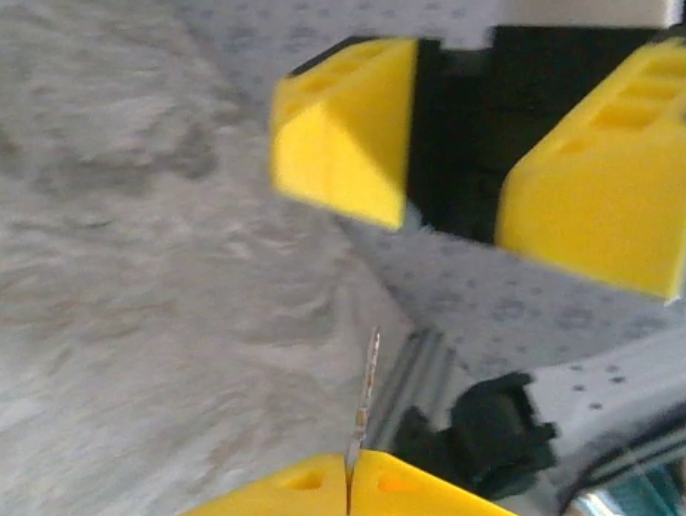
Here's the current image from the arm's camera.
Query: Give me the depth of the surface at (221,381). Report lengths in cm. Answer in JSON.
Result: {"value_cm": 43.6}
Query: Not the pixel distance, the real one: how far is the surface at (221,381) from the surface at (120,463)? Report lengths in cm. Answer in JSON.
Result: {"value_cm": 11.3}
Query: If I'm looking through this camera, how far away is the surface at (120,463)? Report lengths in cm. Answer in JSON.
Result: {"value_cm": 33.2}
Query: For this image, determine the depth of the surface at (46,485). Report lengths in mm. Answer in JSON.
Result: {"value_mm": 293}
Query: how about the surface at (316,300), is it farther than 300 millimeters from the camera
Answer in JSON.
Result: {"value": true}
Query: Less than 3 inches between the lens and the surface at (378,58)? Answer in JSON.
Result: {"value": false}
